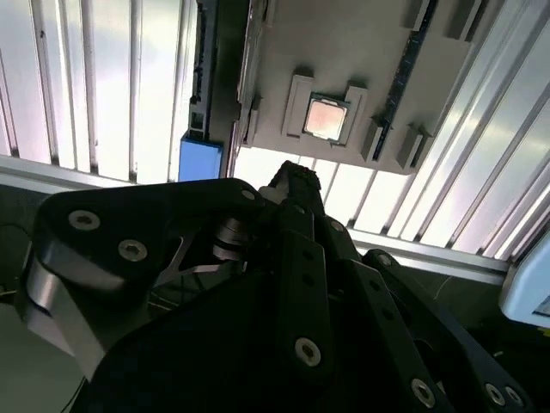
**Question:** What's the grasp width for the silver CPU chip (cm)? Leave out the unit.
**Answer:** 3.2

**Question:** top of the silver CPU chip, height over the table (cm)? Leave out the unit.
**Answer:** 2.0

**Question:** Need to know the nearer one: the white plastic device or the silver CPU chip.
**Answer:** silver CPU chip

